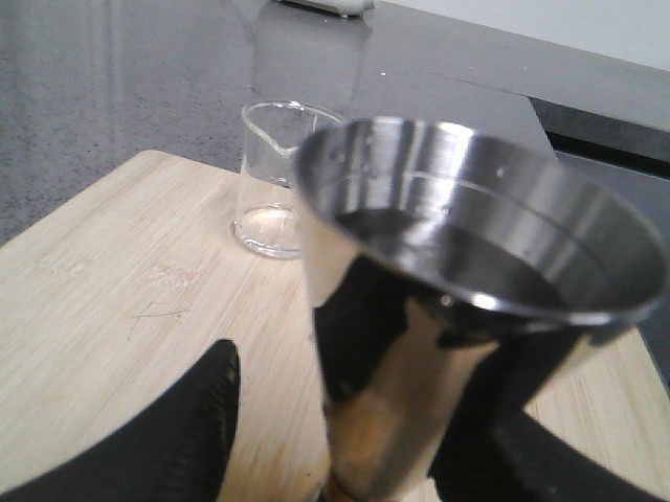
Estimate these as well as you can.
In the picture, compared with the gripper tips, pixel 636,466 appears lower.
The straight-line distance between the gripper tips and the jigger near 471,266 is 5 centimeters.
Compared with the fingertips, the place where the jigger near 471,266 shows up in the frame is higher.
